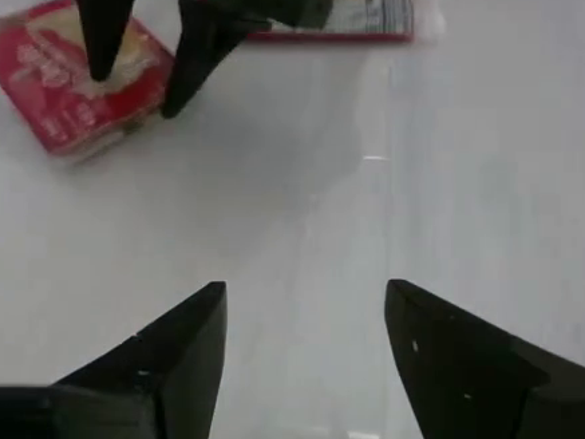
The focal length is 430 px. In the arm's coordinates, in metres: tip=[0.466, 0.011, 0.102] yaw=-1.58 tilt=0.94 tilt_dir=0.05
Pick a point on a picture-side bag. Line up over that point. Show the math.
Picture-side bag: at (75, 66)
Where the gripper would land: (303, 382)
Gap right in the image: about -0.140 m
Gap up in the image: about 0.195 m
Image right, in the arm's axes = (cos(yaw), sin(yaw)) = (cos(-1.58), sin(-1.58)) = (-0.009, -1.000)
Image up, in the arm's axes = (-sin(yaw), cos(yaw)) = (1.000, -0.009)
Move = gap right * image right + gap up * image up = -0.140 * (-0.009, -1.000) + 0.195 * (1.000, -0.009) = (0.196, 0.138) m
Goal = tip + move = (0.466, 0.011) + (0.196, 0.138) = (0.662, 0.149) m
Distance to move = sqrt(0.196^2 + 0.138^2) = 0.240 m
Lined up to begin with (within 0.02 m)? 0.240 >= 0.02, so no
